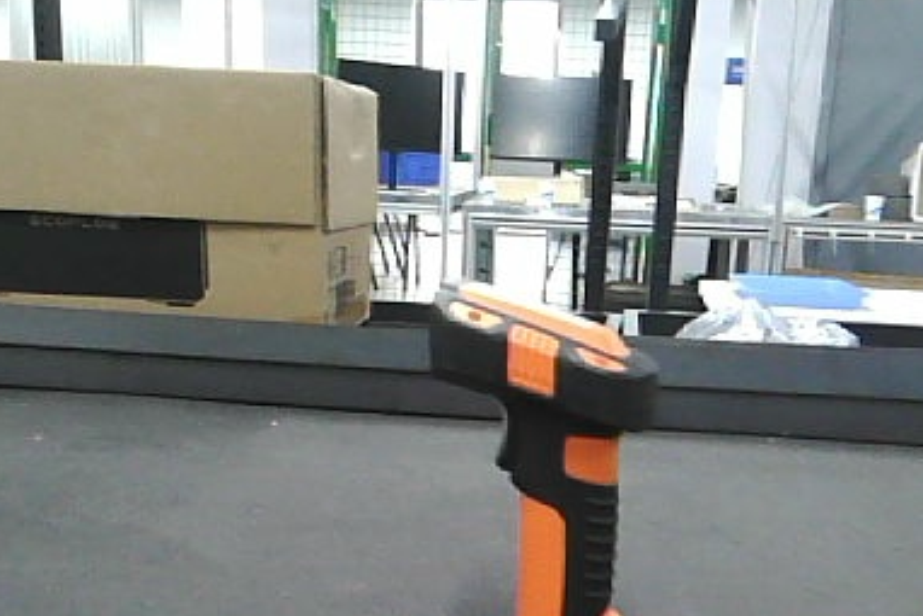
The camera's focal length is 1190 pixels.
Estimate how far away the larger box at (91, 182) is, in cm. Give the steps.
Real size ≈ 20.7 cm
Opposite edges: (86, 304), (96, 66)
Size in the image = √((96 - 86)² + (304 - 66)²) = 238 px
Distance from the camera = focal length × real size / size in the image = 1190 × 20.7 / 238 = 103.5 cm
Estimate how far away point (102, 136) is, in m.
1.04
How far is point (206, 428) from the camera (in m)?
1.01
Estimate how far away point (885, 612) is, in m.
0.66
